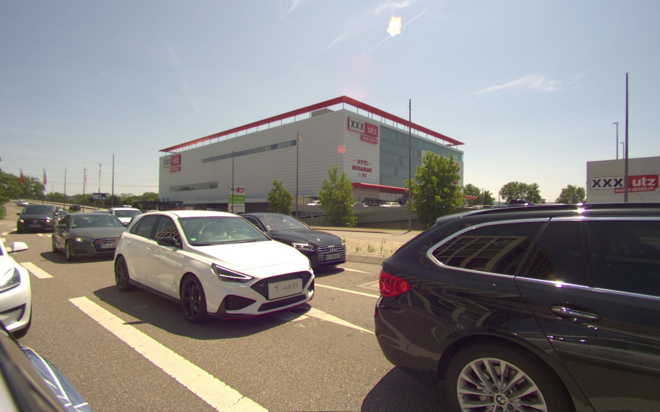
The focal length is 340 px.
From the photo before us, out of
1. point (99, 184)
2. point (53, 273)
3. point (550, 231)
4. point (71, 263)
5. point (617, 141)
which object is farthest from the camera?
point (99, 184)

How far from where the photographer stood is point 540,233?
199 cm

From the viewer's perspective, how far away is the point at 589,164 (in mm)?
30301

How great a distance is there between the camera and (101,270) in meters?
8.42

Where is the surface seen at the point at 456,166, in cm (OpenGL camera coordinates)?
(1260, 356, -3286)

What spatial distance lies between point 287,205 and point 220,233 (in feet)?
147

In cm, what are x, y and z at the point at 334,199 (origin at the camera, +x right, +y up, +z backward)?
(118, 59, -4250)

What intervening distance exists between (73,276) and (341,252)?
19.7 ft

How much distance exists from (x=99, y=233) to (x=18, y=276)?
6.95 metres

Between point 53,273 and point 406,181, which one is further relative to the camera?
point 406,181

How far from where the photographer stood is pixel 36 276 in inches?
302

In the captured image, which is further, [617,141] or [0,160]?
[0,160]

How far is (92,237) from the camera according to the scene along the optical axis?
387 inches

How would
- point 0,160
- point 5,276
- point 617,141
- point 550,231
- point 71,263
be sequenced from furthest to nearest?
point 0,160
point 617,141
point 71,263
point 5,276
point 550,231

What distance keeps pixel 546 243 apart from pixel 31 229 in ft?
91.9

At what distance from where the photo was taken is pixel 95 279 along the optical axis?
729 cm

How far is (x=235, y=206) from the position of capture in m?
56.1

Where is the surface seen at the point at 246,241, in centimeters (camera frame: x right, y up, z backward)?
(-121, -55, -529)

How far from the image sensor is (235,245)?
4.88 meters

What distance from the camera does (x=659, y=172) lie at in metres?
27.0

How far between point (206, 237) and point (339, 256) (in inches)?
121

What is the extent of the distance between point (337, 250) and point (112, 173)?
216 ft
